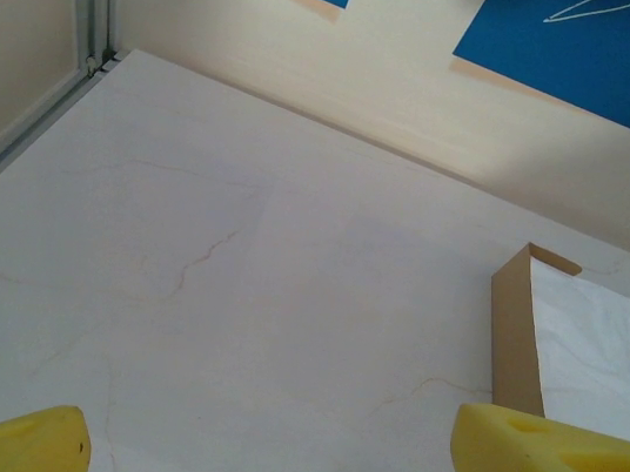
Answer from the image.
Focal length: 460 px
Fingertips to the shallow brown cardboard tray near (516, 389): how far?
34.2 cm

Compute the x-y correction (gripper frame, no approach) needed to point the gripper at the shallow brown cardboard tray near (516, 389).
right 19.8 cm, then down 18.0 cm

